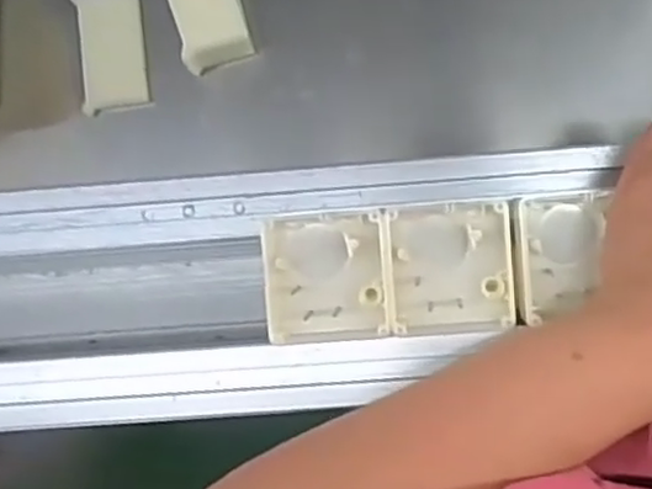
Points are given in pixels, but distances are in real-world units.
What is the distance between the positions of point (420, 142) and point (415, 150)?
1.2 centimetres

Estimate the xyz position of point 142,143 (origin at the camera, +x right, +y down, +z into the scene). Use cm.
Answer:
(-15.8, -8.9, 73.5)

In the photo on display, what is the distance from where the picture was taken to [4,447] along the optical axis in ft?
4.403

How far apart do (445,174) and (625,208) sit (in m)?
0.088

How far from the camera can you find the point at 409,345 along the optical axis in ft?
1.150

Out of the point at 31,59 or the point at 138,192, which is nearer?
the point at 138,192

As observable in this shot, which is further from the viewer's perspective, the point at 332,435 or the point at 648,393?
the point at 332,435

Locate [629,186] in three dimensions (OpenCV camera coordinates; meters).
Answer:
(0.114, -0.022, 0.298)

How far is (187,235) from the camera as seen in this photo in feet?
1.198

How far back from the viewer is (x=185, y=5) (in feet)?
1.513

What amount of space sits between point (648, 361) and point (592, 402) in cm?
2.4

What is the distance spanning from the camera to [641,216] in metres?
0.291

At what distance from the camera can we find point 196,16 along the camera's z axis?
0.462 metres

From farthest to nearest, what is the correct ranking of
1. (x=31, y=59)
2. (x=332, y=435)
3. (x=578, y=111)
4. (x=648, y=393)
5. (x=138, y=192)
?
1. (x=578, y=111)
2. (x=31, y=59)
3. (x=138, y=192)
4. (x=332, y=435)
5. (x=648, y=393)

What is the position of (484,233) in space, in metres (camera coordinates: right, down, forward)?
(0.066, -0.005, 0.331)

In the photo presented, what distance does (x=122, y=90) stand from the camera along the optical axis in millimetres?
492

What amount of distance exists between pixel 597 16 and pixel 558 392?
0.678m

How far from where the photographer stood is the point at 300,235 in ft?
1.149

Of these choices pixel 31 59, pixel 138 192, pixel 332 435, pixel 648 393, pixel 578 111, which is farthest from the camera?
pixel 578 111

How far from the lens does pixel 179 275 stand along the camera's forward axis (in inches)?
19.32

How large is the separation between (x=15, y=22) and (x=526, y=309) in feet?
1.263
